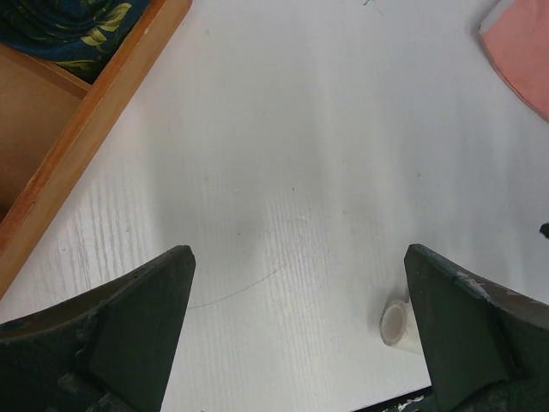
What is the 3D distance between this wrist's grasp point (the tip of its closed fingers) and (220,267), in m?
0.112

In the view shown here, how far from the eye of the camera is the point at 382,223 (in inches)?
10.92

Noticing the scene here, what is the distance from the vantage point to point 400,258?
0.281 meters

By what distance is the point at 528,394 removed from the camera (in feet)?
0.218

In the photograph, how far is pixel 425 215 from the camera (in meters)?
0.287

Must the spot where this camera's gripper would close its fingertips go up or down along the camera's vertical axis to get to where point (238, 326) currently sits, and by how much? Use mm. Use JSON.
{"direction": "down", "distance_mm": 62}

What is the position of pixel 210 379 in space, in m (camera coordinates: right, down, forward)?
(-0.042, 0.115, 0.248)

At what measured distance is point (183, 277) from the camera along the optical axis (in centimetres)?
14.1

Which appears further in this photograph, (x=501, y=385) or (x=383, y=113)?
(x=383, y=113)

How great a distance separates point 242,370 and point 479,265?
8.24 inches

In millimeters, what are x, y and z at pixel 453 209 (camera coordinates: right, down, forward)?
(147, 3, 293)

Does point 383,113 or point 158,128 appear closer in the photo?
point 158,128

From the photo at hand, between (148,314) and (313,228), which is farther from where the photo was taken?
(313,228)

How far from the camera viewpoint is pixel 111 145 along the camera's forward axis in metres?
0.233

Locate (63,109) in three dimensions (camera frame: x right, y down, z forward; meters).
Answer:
(-0.121, -0.056, 0.222)

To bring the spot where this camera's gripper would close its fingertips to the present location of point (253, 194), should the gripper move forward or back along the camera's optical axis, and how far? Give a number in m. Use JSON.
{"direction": "forward", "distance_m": 0.105}

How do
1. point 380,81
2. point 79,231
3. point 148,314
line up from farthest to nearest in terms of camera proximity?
point 380,81 > point 79,231 > point 148,314

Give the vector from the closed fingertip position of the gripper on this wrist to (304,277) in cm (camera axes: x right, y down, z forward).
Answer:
(1.1, 3.2, 11.4)

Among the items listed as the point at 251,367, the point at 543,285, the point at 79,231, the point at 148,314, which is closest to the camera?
the point at 148,314

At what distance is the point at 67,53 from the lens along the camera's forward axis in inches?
6.78

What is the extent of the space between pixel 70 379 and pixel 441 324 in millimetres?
96

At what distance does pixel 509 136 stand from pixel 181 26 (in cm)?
27.7

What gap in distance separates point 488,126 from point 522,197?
72mm

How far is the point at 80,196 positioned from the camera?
0.752ft

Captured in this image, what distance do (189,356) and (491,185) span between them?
10.72 inches

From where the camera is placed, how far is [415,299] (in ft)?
0.440

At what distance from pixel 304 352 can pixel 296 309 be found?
32mm
